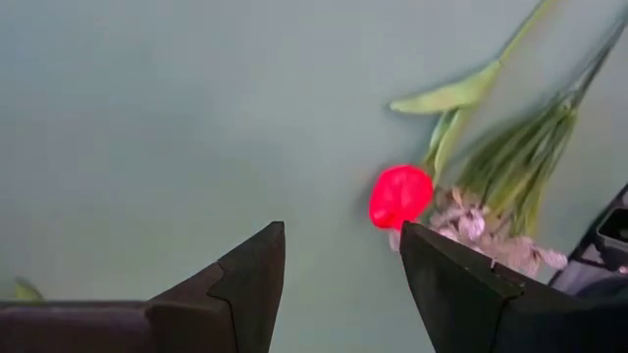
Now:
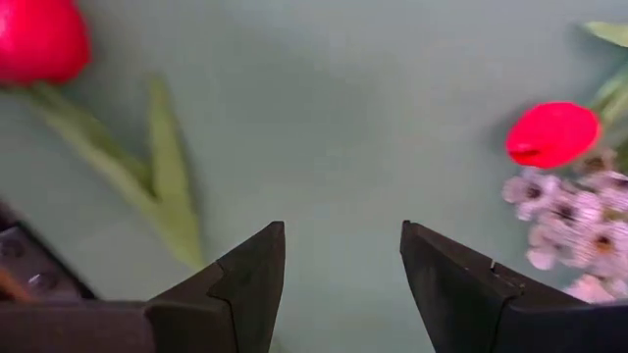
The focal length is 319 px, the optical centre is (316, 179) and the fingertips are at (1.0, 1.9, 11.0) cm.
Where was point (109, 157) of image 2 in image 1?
out of view
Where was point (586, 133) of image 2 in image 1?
[423, 190]
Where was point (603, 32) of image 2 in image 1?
[406, 107]
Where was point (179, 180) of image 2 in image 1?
out of view
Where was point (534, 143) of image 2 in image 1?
[389, 207]
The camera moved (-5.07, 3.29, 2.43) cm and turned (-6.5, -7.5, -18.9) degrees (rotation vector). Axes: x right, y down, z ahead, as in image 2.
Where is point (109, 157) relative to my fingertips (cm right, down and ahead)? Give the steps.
In image 1: out of view, so can't triangulate
Estimated depth ≈ 14.3 cm
Right of the camera = (x - centre x) · depth / focal length = (109 - 316) · 14.3 / 319 = -9.3 cm
Down from the camera = (y - centre y) · depth / focal length = (157 - 179) · 14.3 / 319 = -1.0 cm
From the fingertips = (right, down, depth) - fingertips = (-9.3, -1.0, 14.3) - (1.0, 1.9, 11.0) = (-10.3, -2.9, 3.3) cm
Is that point where the fingertips would close? no
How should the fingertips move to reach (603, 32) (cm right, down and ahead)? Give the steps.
In image 1: (406, 107)
Lens distortion: small
Without the rotation = (406, 107) rotated by (6.5, 7.5, 18.9) degrees = (482, 107)
Disparity in x = 482 - 603 = -121 px
Pixels from centre = 482 - 316 = 166 px
Depth = (focal length · move right - pixels from centre · move ahead) / disparity = (319 · (-5.07) - 166 · 2.43) / (-121) = (-1617.33 - 403.38) / (-121) = -2020.71 / (-121) = 16.7 cm
Right of the camera ≈ 15.2 cm
Down from the camera ≈ -7.8 cm
From the fingertips = (right, down, depth) - fingertips = (15.2, -7.8, 16.7) - (1.0, 1.9, 11.0) = (14.2, -9.7, 5.7) cm
Is that point where the fingertips would close? no
